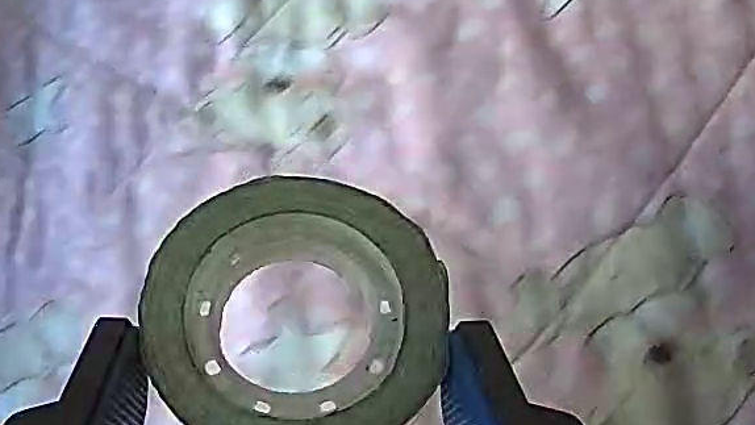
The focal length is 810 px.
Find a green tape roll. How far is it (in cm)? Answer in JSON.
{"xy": [266, 221], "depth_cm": 12.8}
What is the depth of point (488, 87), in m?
0.205
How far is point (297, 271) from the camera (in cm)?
20.5
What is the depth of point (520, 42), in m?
0.206
